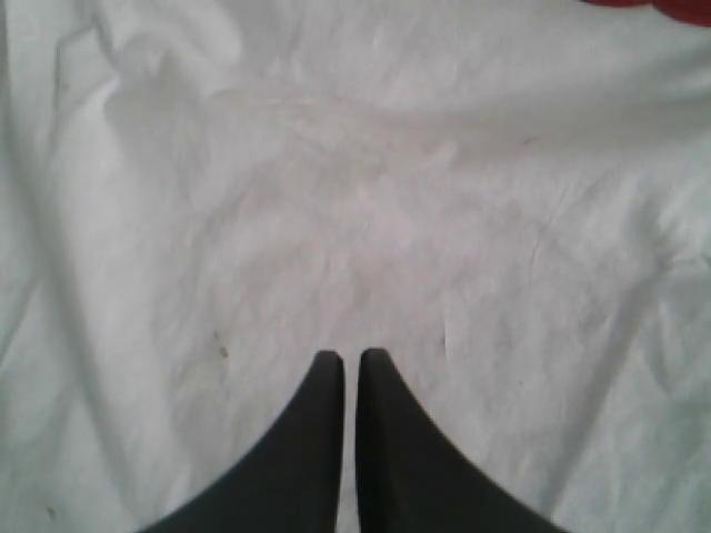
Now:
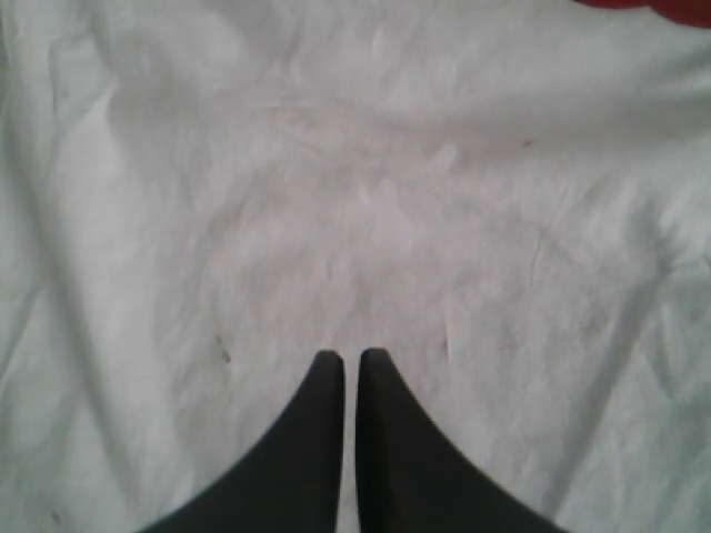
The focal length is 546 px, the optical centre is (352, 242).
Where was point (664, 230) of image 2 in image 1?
[663, 228]
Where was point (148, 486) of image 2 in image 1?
[143, 482]
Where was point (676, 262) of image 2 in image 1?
[674, 260]
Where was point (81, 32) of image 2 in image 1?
[83, 28]
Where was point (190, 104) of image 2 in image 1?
[190, 99]
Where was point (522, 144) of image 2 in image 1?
[522, 142]
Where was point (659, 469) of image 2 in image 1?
[656, 466]
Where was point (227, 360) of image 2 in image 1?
[224, 355]
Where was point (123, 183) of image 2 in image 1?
[122, 178]
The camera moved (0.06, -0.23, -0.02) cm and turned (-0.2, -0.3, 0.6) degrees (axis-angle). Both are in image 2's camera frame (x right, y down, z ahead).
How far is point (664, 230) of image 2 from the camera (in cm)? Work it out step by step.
Same point in image 1: (663, 228)
Lens distortion: small
Corrected for the turn = (663, 228) rotated by (0.2, 0.3, -0.6) degrees = (667, 223)
Shift in y = 223 - 230 = -7 px, too small to triangulate
Depth ≈ 19.2 cm
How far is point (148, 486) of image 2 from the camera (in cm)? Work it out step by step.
Same point in image 1: (143, 482)
Lens distortion: small
Corrected for the turn = (143, 482) rotated by (0.2, 0.3, -0.6) degrees = (149, 481)
Shift in y = 481 - 486 = -5 px, too small to triangulate
Depth ≈ 23.3 cm
